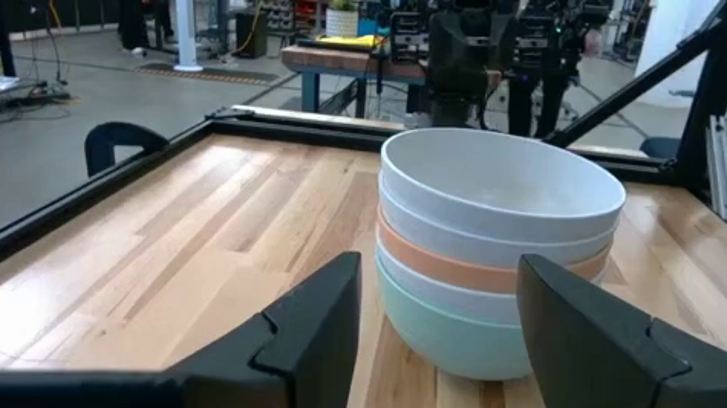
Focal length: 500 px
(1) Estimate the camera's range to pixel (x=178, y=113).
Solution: 361.2cm
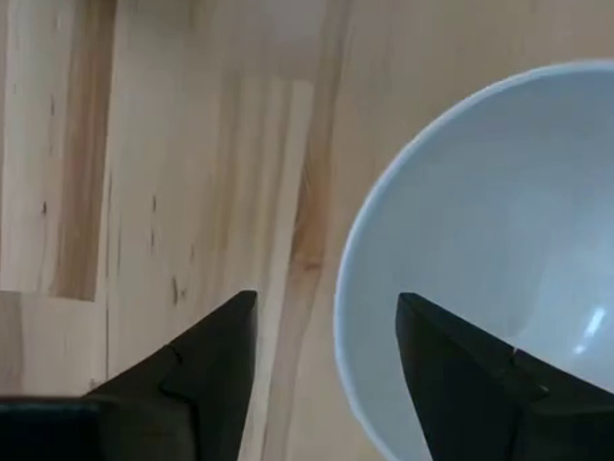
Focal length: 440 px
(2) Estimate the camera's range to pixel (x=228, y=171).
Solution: 19.6cm
